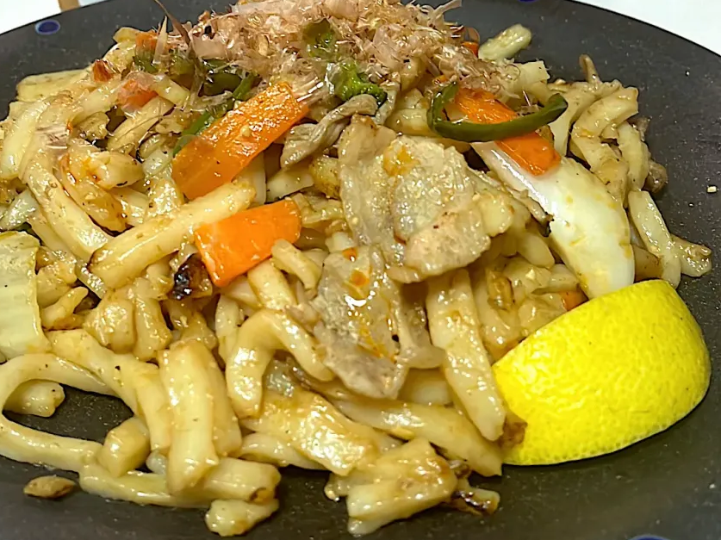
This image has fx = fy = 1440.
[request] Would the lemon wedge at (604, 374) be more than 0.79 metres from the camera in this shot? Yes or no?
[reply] No
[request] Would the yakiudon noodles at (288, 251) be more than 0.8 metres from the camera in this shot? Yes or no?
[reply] No
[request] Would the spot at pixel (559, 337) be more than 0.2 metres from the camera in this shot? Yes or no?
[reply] Yes
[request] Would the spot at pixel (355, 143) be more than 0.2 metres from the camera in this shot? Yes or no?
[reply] Yes
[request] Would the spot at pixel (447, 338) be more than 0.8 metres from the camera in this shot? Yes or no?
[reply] No
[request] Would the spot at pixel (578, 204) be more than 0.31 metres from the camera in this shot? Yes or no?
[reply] Yes
